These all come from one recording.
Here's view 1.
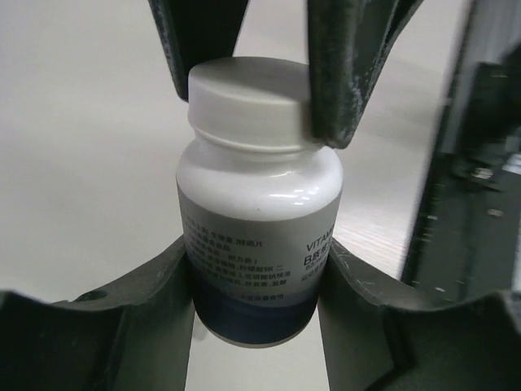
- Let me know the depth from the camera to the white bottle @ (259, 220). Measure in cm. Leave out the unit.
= 8.2
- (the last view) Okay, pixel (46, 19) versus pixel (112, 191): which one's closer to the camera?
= pixel (112, 191)
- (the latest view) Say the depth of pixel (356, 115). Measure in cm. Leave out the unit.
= 7.6
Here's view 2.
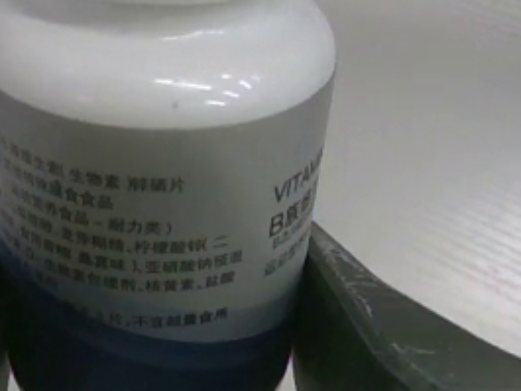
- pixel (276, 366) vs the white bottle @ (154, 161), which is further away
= pixel (276, 366)
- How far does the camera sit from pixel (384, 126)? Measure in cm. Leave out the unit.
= 38.6
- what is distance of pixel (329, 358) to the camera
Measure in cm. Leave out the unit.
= 10.7
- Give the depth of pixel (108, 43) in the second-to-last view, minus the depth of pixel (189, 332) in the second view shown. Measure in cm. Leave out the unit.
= 36.3
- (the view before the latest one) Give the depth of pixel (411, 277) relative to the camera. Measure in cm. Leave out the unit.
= 39.4
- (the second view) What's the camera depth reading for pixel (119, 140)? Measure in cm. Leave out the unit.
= 8.9
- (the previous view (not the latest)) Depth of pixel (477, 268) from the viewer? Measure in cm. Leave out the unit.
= 39.6
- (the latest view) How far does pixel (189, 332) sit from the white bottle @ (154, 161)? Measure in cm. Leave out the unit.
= 2.9
